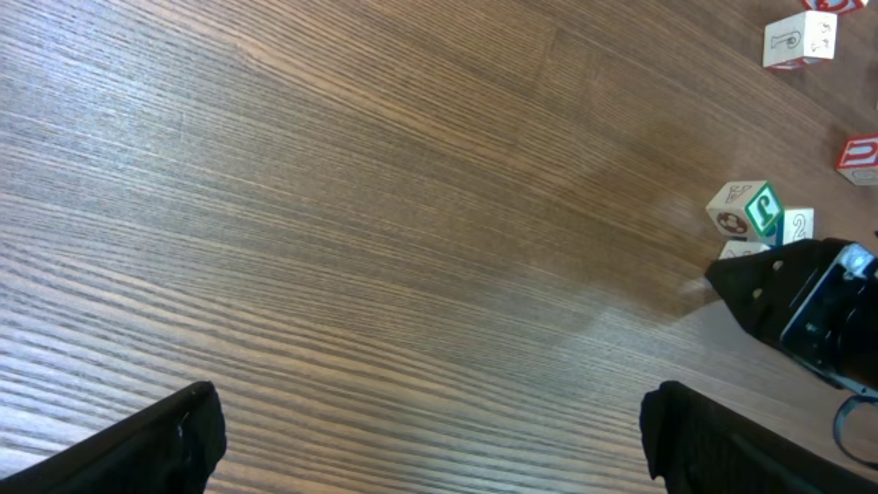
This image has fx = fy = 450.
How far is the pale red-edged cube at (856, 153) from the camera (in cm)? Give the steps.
Actual size ≈ 4.0 cm
Endpoints: (856, 136), (856, 184)
Size in pixels = 184 - 136 = 48 px
Depth = focal length * actual size / size in pixels = 450 * 4.0 / 48 = 37.5 cm
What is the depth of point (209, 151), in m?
0.227
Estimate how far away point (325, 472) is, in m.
0.262
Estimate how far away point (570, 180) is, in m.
0.292
